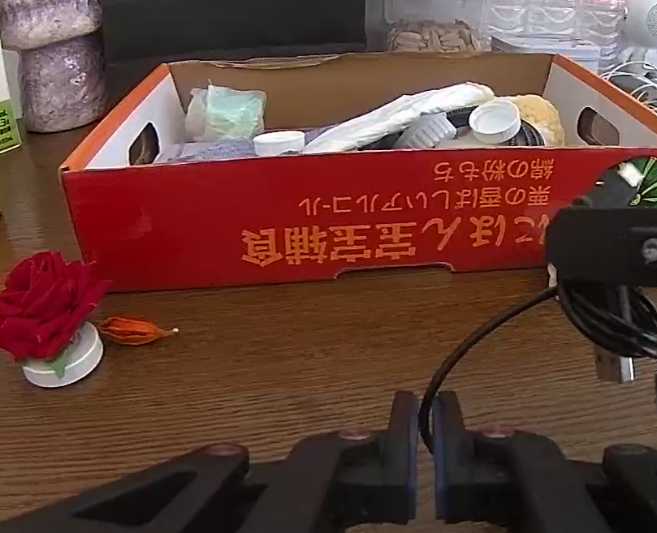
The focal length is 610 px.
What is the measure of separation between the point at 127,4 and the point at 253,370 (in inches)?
16.91

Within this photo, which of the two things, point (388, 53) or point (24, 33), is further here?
point (24, 33)

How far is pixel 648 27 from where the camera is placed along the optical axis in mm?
604

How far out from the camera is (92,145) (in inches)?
12.10

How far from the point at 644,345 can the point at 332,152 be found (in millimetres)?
190

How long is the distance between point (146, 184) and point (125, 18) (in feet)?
1.12

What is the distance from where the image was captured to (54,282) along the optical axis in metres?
0.25

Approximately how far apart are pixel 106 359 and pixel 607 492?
0.773 feet

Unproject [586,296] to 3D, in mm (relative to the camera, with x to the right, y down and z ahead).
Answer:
(65, 8, 144)

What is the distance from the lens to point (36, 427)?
23.0 cm

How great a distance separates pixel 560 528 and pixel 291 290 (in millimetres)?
245

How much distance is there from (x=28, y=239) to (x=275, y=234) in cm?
19.7

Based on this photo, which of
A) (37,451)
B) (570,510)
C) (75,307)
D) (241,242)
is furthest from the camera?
(241,242)

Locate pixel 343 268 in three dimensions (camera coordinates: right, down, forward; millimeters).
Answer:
(7, 1, 306)

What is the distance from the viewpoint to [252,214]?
0.29 meters

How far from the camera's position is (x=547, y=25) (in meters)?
0.61

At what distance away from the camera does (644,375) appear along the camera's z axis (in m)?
0.23

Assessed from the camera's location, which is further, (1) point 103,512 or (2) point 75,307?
(2) point 75,307

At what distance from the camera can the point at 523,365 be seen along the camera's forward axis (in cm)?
24.8

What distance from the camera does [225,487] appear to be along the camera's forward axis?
0.283 feet

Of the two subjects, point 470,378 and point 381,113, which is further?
point 381,113

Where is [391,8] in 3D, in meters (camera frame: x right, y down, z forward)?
(0.054, -0.246, 0.540)

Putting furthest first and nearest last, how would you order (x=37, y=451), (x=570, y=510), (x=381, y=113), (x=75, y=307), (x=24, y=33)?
(x=24, y=33) > (x=381, y=113) > (x=75, y=307) > (x=37, y=451) > (x=570, y=510)
